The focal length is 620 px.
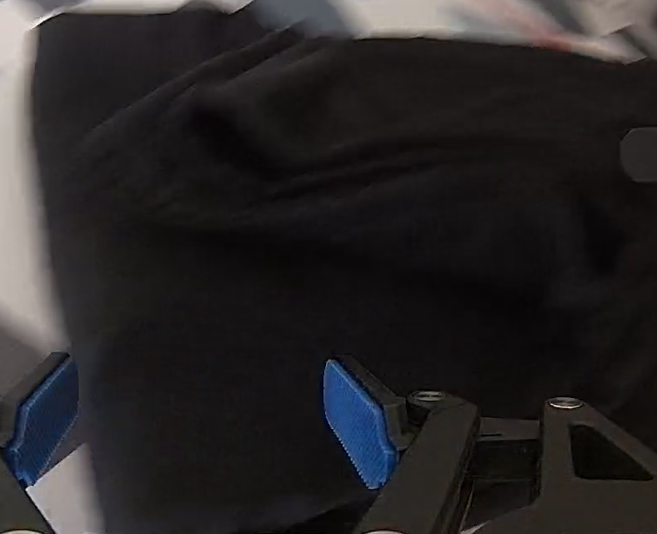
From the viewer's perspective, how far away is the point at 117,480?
0.187 meters

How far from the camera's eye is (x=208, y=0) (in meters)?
0.420

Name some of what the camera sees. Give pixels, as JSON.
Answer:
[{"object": "black garment", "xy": [407, 202]}]

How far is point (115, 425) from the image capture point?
0.636 ft

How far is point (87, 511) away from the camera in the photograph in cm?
18.2

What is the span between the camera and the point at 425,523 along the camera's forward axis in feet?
0.234
